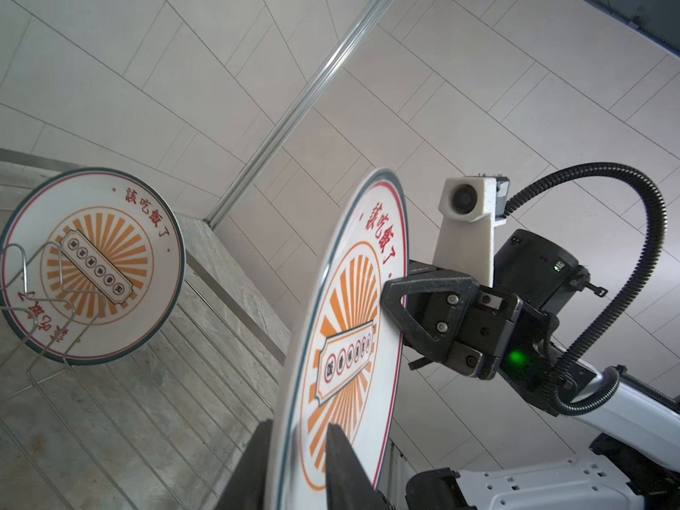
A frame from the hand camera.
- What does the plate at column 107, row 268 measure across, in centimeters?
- 15.9 cm.
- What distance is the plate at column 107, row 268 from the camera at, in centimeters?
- 28.0 cm.
